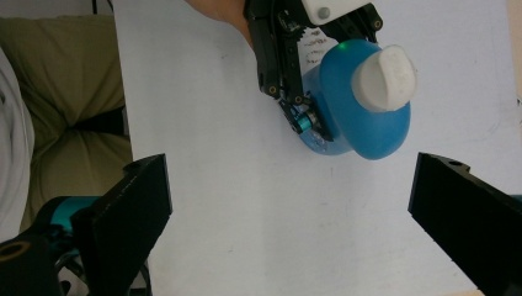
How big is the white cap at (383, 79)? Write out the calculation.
Actual span ≈ 3.3 cm
Edge pixels: (371, 55), (397, 108)
Span in pixels = √((397 - 371)² + (108 - 55)²) = 59 px
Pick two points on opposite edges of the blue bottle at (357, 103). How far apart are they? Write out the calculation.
Actual span ≈ 7.2 cm
Edge pixels: (353, 149), (363, 41)
Span in pixels = √((363 - 353)² + (149 - 41)²) = 108 px
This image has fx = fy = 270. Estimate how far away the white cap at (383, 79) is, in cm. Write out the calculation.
Distance = focal length × actual span / span in pixels = 270 × 3.3 / 59 = 15.1 cm
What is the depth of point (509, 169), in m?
0.35
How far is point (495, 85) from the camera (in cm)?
35.2
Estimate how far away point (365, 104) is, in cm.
15.9
